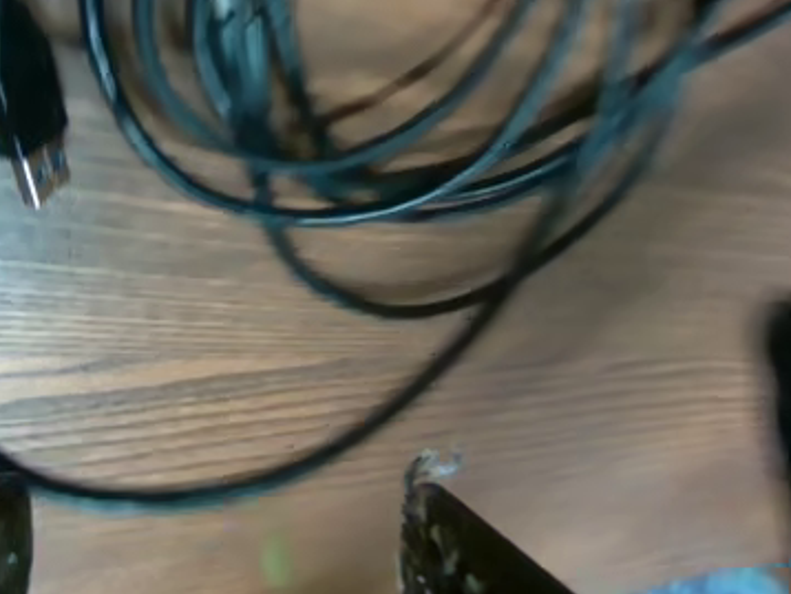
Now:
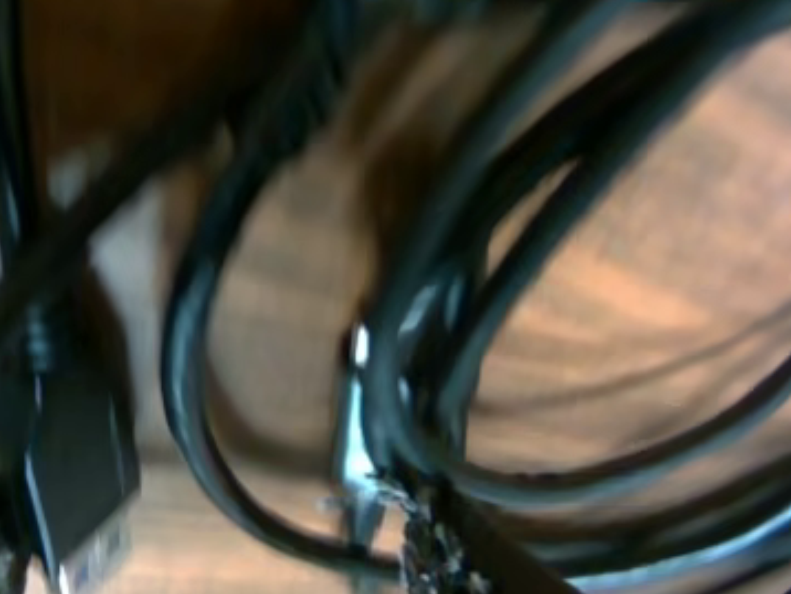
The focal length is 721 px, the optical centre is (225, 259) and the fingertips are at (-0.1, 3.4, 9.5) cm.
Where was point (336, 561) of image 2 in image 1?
[246, 208]
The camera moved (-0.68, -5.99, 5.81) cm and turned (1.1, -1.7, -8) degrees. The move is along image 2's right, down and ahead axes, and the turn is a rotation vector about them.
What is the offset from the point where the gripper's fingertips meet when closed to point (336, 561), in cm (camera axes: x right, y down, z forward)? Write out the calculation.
Same point in image 1: (246, 208)
Lens distortion: small
With the camera's turn undone = (246, 208) rotated by (-1.1, 1.7, 8) degrees = (273, 227)
Parallax in y = 227 - 561 = -334 px
Pixels from centre = 227 - 259 = -32 px
Depth = (focal length * move down - pixels from centre * move ahead) / parallax = (721 * (-5.99) - (-32) * 5.81) / (-334) = (-4318.79 - (-185.92)) / (-334) = -4132.87 / (-334) = 12.4 cm
Right of the camera = (x - centre x) * depth / focal length = (336 - 225) * 12.4 / 721 = 1.9 cm
Down from the camera = (y - centre y) * depth / focal length = (561 - 259) * 12.4 / 721 = 5.2 cm
From the fingertips = (right, down, depth) - fingertips = (1.9, 5.2, 12.4) - (-0.1, 3.4, 9.5) = (2.0, 1.8, 2.9) cm
Between the fingers? no
